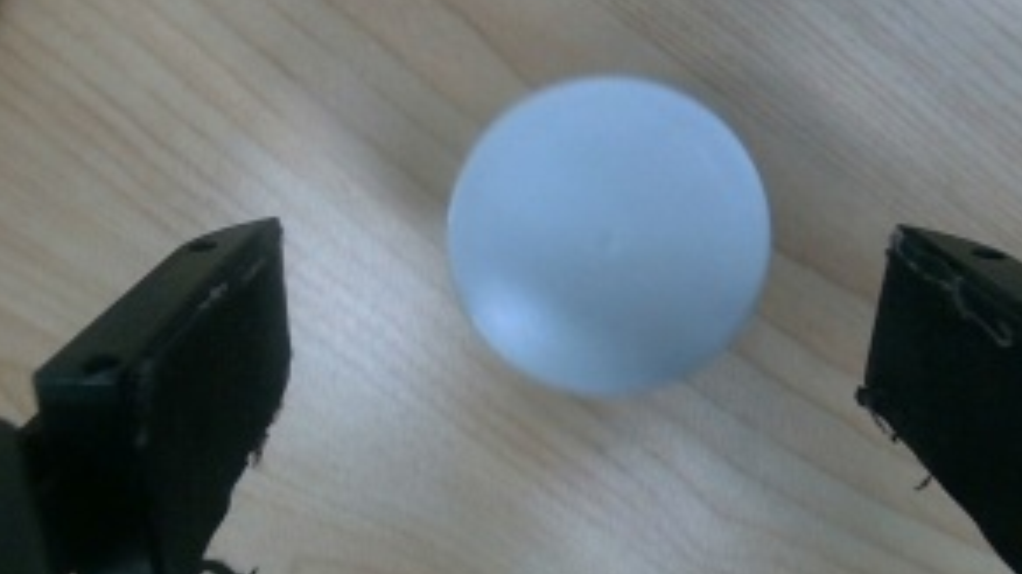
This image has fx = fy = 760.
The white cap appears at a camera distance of 4 in.
